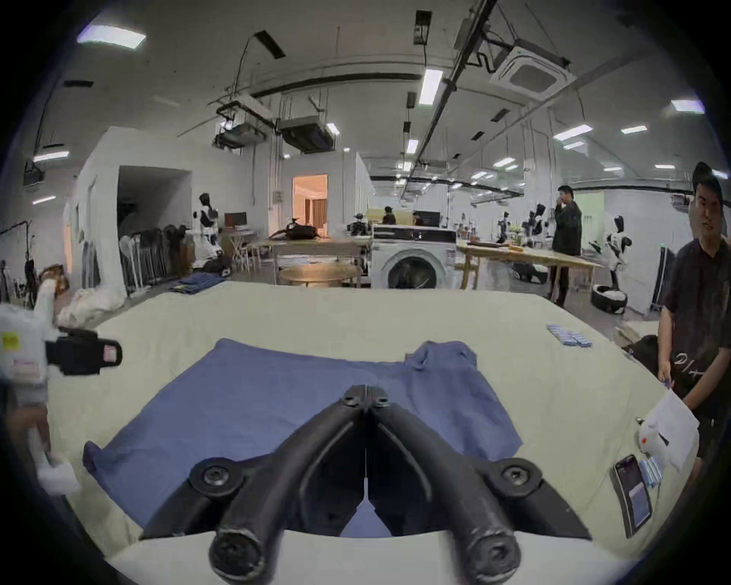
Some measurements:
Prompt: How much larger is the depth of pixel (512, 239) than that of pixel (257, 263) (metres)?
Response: The gap is 1.10m.

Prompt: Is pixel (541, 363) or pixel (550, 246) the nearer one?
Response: Pixel (541, 363).

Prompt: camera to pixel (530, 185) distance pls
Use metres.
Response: I'd say 4.63m.

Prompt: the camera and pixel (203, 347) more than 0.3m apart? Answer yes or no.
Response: yes

